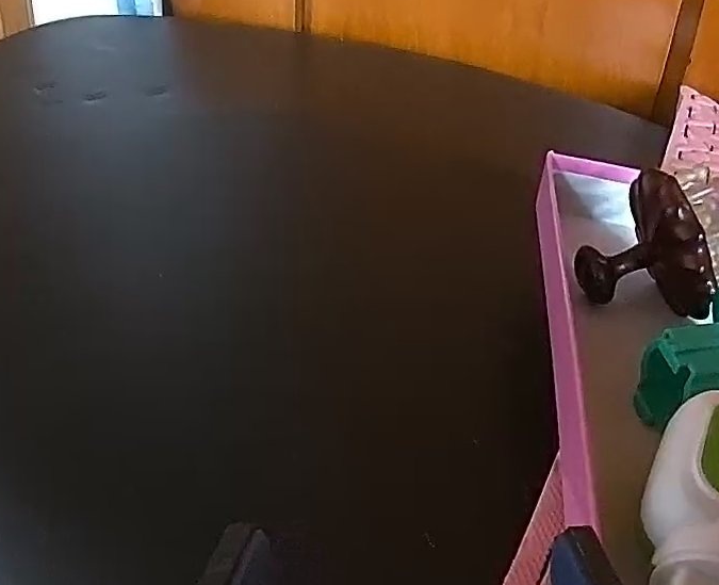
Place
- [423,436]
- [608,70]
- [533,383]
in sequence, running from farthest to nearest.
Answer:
1. [608,70]
2. [533,383]
3. [423,436]

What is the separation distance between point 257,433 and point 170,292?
10.1 cm

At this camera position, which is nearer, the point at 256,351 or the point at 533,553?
the point at 533,553

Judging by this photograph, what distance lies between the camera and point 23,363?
271 millimetres

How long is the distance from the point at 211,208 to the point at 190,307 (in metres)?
0.090

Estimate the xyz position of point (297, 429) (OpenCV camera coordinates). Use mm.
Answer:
(-23, 50, 238)

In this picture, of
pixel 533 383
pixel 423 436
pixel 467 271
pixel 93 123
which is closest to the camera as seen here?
pixel 423 436

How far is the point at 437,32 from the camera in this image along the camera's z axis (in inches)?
23.98

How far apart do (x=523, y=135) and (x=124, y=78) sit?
0.357m

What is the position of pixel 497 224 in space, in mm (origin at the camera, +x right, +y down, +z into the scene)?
(75, -38, 354)

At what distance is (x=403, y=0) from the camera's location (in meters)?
0.609

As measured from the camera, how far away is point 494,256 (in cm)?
32.8

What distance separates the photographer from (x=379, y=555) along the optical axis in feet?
0.638

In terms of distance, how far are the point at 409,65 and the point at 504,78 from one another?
0.282ft

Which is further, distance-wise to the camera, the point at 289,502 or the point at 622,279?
the point at 622,279

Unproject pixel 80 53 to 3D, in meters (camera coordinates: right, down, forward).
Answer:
(-0.299, -0.260, 0.625)

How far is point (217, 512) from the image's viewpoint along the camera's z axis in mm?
211

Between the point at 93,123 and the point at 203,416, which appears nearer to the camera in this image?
the point at 203,416

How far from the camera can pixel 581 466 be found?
0.535 ft

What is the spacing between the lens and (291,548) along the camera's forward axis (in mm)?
198

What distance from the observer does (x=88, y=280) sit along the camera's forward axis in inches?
12.50

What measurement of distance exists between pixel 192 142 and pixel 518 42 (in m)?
0.322

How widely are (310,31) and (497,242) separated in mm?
448
